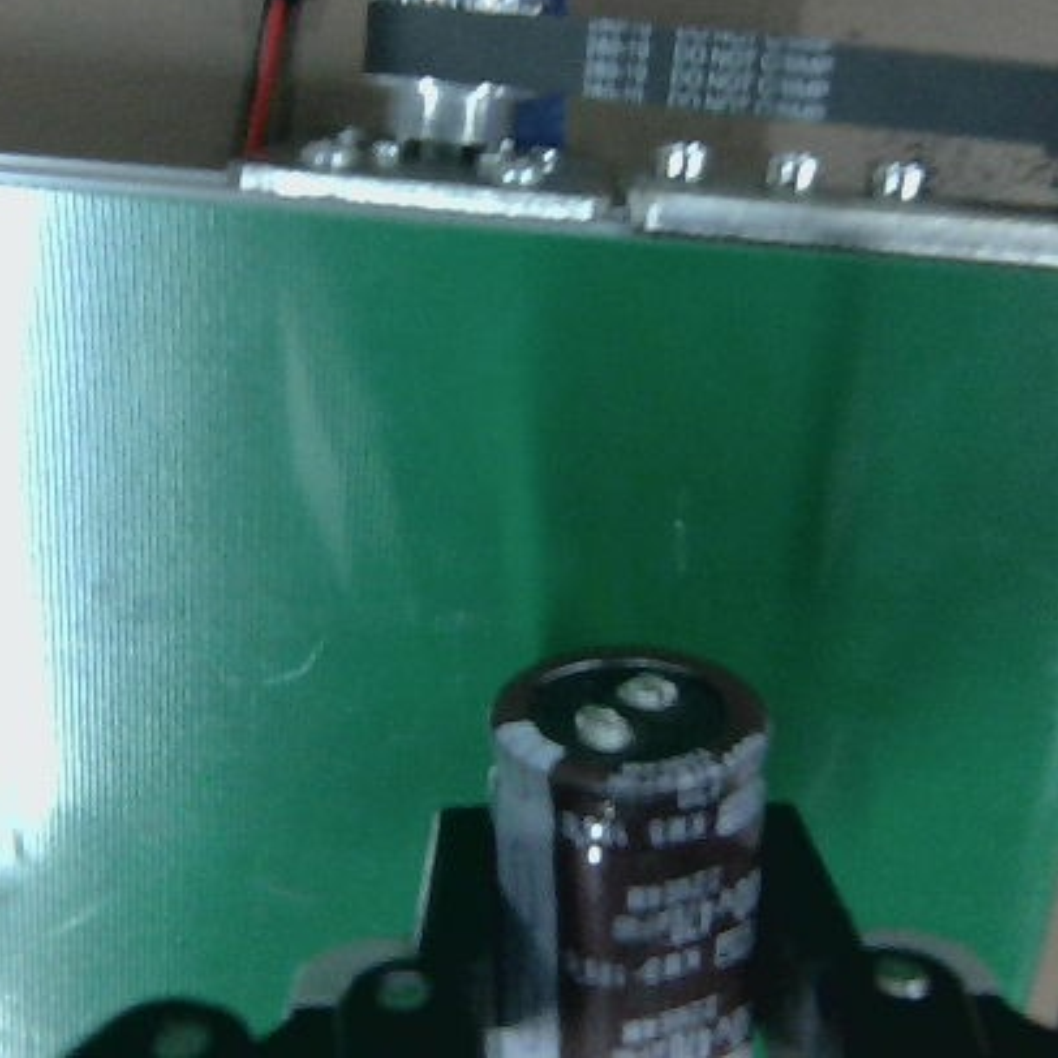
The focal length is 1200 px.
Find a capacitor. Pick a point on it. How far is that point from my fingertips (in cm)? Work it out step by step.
Where the fingertips would meet: at (615, 877), depth ~ 16.0 cm
Capacitor: at (631, 790), depth ~ 11.8 cm
Forward = object depth - fingertip depth = 11.8 - 16.0 = -4.2 cm
Right of the fingertips ~ -0.1 cm
Down from the fingertips ~ -2.4 cm
Distance = sqrt(forward**2 + right**2 + down**2) = sqrt((-4.2)**2 + (-0.1)**2 + (-2.4)**2) = 4.8 cm
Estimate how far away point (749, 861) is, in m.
0.13
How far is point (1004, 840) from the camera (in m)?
0.18
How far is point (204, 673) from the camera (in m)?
0.17
